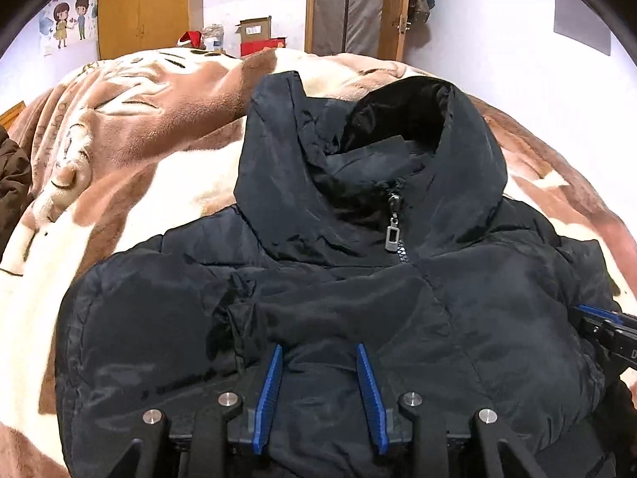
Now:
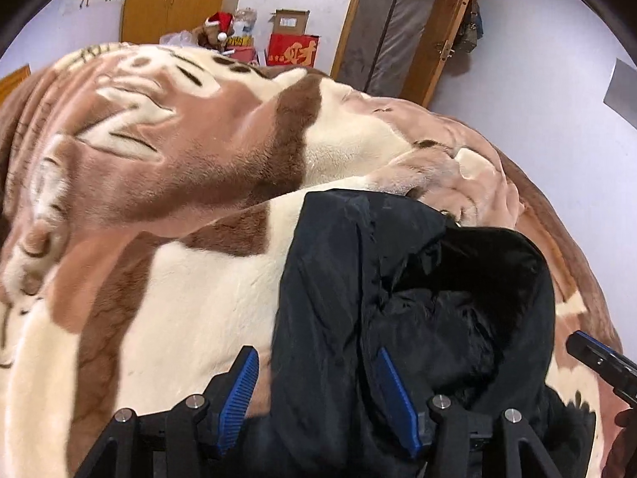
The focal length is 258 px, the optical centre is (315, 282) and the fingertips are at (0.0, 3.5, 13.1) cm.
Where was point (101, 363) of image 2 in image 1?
[110, 228]
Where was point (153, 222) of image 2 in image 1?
[156, 156]
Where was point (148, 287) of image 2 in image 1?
[153, 179]
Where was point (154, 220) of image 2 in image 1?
[158, 155]
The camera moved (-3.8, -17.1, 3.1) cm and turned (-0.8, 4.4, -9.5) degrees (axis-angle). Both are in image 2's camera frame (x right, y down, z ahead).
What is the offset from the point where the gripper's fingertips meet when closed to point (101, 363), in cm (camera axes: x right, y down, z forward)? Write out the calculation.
Same point in image 1: (110, 228)
Lens distortion: too large to triangulate
Depth ≈ 16.4 cm
Right of the camera ≈ -19.3 cm
Down from the camera ≈ 7.3 cm
From the fingertips = (right, down, depth) - fingertips = (-19.3, 7.3, 16.4) - (0.0, 3.5, 13.1) = (-19.3, 3.8, 3.3) cm
Between the fingers? no
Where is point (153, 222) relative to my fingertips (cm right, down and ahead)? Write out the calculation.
Same point in image 1: (156, 156)
Lens distortion: too large to triangulate
Depth ≈ 25.6 cm
Right of the camera ≈ -19.3 cm
Down from the camera ≈ -7.2 cm
From the fingertips = (right, down, depth) - fingertips = (-19.3, -7.2, 25.6) - (0.0, 3.5, 13.1) = (-19.3, -10.7, 12.5) cm
Between the fingers? no
